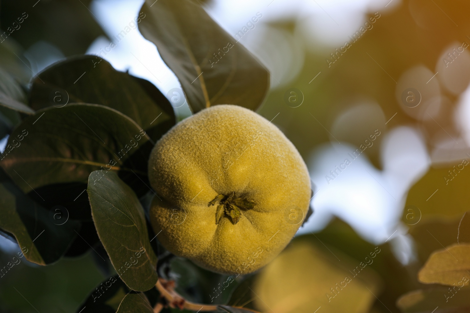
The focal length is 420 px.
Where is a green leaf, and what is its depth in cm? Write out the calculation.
Position in the image: (103, 92)
Opposite edges: (39, 73), (173, 111)
Span in pixels = √((173 - 39)² + (111 - 73)²) = 139 px
Actual span ≈ 7.9 cm
Depth = focal length × actual span / span in pixels = 420 × 7.9 / 139 = 23.9 cm
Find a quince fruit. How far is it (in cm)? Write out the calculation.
Position in the image: (227, 189)
Opposite edges: (203, 110), (251, 270)
Span in pixels = √((251 - 203)² + (270 - 110)²) = 167 px
Actual span ≈ 7.7 cm
Depth = focal length × actual span / span in pixels = 420 × 7.7 / 167 = 19.4 cm
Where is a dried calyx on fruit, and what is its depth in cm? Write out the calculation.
Position in the image: (231, 206)
Opposite edges: (208, 206), (256, 204)
Span in pixels = √((256 - 208)² + (206 - 204)²) = 48 px
Actual span ≈ 2.2 cm
Depth = focal length × actual span / span in pixels = 420 × 2.2 / 48 = 19.3 cm
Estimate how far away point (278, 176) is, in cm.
18.8
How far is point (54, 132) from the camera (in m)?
0.212
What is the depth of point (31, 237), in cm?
22.3
